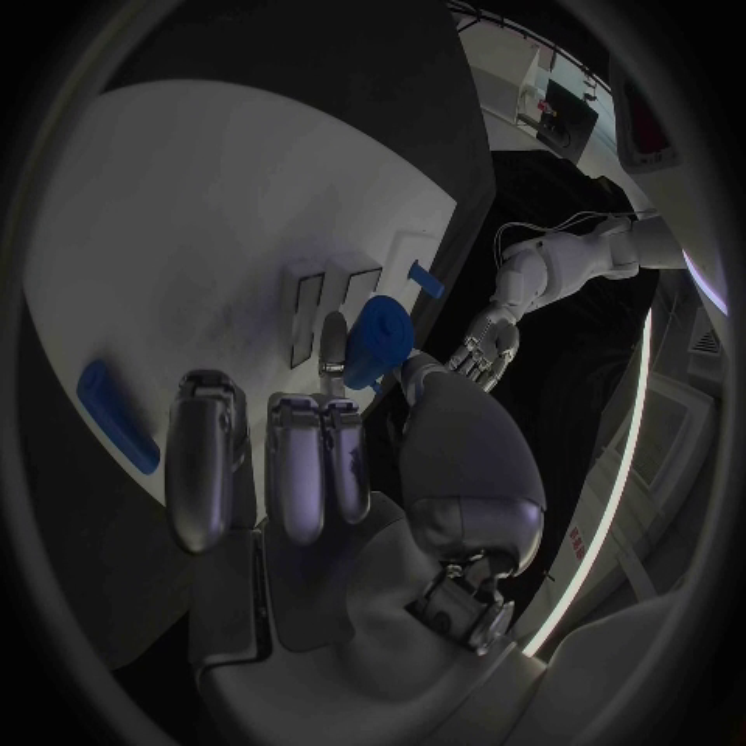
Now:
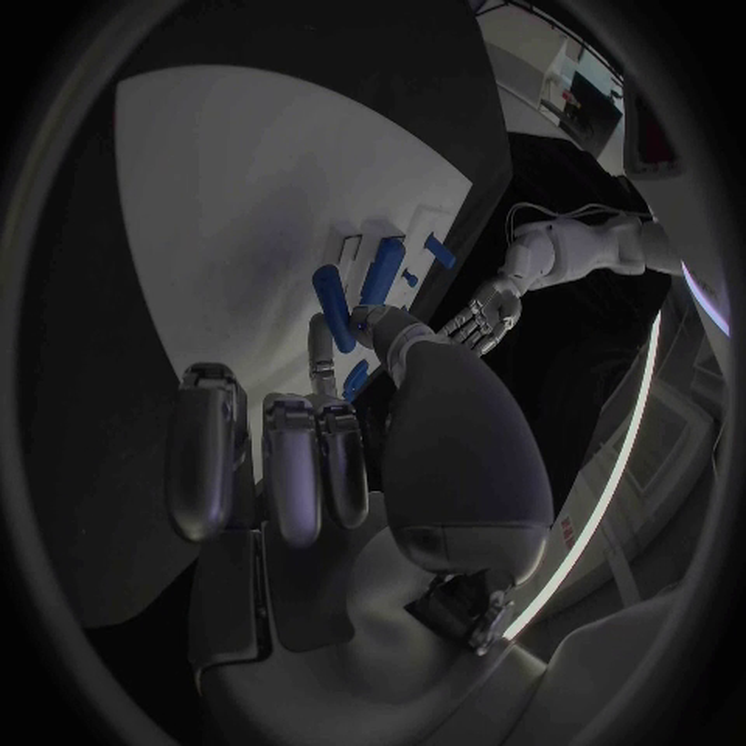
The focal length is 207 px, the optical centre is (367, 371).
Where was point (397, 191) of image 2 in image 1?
[369, 215]
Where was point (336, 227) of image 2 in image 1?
[289, 268]
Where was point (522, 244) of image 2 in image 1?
[513, 268]
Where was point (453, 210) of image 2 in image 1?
[437, 234]
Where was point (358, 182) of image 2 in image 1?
[314, 206]
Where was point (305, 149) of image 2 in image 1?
[230, 168]
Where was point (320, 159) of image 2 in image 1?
[255, 179]
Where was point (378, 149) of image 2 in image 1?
[338, 162]
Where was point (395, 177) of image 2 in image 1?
[365, 198]
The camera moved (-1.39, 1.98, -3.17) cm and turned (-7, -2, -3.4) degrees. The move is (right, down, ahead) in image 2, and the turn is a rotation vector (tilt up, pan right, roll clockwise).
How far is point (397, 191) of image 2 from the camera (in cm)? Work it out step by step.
In image 1: (369, 215)
Lens distortion: too large to triangulate
Estimated depth ≈ 14.9 cm
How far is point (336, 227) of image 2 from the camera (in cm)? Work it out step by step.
In image 1: (289, 268)
Lens distortion: too large to triangulate
Estimated depth ≈ 12.9 cm
